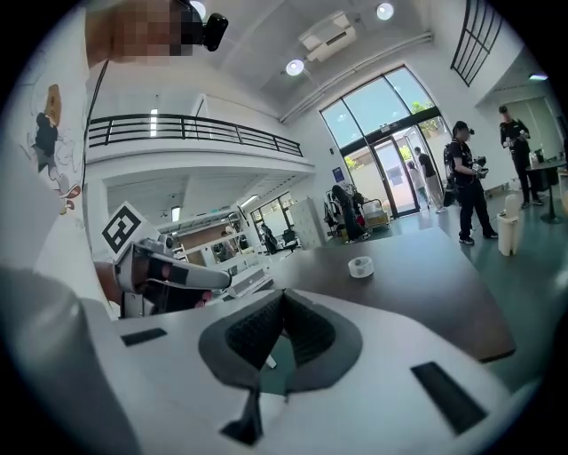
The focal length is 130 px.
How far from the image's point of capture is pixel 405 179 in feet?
10.907

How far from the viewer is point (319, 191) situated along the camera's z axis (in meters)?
4.966

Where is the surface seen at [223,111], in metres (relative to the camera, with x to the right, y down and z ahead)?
(-1.677, -3.118, 2.856)

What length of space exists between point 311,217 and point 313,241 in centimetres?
92.5

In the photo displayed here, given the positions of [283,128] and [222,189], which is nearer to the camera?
[222,189]

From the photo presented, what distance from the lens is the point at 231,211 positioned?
7.718 ft

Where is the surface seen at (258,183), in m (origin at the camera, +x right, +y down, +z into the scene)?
(-0.841, -1.363, 4.316)

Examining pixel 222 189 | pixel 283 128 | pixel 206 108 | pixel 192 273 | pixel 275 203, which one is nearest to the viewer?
pixel 192 273

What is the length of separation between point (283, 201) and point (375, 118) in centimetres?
493.8

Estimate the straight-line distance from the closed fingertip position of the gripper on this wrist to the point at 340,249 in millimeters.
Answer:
999

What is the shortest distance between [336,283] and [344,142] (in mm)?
5205

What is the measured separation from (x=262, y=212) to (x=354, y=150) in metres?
4.940

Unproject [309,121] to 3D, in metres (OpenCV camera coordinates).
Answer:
(0.994, -4.033, 4.435)

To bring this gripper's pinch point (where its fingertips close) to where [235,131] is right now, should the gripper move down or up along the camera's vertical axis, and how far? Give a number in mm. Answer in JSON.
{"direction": "up", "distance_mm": 2422}

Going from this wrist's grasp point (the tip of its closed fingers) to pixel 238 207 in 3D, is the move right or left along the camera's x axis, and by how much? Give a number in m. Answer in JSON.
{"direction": "left", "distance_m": 0.842}

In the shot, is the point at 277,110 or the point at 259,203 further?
the point at 259,203

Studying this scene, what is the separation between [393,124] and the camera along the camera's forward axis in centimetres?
305.7

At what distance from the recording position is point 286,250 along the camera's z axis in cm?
569.2

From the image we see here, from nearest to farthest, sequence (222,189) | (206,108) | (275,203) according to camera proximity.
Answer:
(206,108), (222,189), (275,203)

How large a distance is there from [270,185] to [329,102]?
3.986 meters

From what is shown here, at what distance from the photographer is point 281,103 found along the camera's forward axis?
4.242 metres

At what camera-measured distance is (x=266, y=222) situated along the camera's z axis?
22.115 feet

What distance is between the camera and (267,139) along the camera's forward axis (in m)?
3.590

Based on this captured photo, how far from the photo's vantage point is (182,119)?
1868 mm

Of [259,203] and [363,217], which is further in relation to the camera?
[259,203]

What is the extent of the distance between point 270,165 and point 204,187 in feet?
5.772

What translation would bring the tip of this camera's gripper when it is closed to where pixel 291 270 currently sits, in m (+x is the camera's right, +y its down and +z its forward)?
(0.063, 0.285, 0.838)
